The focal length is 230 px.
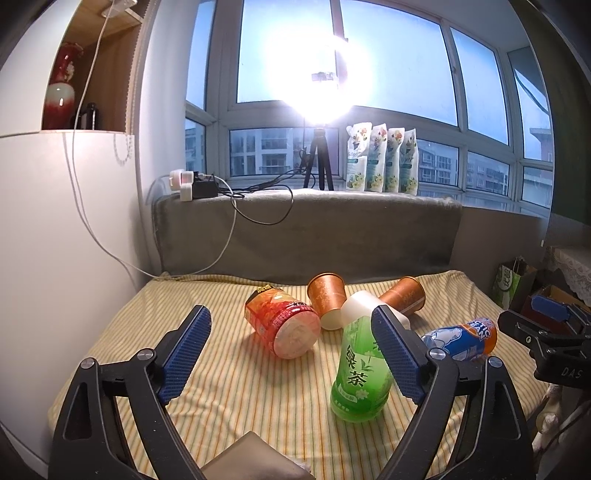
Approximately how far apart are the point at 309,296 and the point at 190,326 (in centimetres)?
31.9

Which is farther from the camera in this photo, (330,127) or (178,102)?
(330,127)

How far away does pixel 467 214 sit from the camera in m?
0.508

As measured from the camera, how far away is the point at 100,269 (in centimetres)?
35.8

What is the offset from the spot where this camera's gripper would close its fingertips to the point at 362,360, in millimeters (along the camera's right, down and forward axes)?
(58, 60, 33)

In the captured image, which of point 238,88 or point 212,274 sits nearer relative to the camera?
point 212,274

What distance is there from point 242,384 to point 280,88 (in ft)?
4.368

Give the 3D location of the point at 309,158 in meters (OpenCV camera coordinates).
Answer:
(0.049, -0.233, 0.574)

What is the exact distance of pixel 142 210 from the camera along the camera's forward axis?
511 mm

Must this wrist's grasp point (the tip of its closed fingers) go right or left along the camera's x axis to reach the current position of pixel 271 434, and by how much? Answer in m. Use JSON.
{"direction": "left", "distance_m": 0.021}

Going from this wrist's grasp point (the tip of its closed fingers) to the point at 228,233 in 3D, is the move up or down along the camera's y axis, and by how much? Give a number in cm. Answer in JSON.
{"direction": "up", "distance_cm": 6.4}

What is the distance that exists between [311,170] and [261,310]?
1.399 ft

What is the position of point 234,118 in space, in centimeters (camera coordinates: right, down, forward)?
(-31.5, -70.2, 109.1)

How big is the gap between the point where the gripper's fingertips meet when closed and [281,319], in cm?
15.2

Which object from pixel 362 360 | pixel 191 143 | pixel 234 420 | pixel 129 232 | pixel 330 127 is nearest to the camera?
pixel 362 360

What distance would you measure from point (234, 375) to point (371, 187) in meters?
0.640

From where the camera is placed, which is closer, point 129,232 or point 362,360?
point 362,360

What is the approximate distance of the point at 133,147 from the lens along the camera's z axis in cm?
44.4

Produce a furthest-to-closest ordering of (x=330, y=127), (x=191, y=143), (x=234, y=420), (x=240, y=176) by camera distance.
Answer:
(x=240, y=176) > (x=330, y=127) > (x=191, y=143) > (x=234, y=420)

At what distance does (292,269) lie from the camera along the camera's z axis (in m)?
0.540

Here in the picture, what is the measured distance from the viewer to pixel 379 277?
55.2cm

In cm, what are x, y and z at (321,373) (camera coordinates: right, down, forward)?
(4.0, 17.1, 26.9)

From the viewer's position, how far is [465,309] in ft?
1.136

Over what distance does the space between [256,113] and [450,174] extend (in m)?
1.296

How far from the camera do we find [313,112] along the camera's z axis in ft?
1.739

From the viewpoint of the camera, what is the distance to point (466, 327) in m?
0.230

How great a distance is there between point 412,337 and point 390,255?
1.648 feet
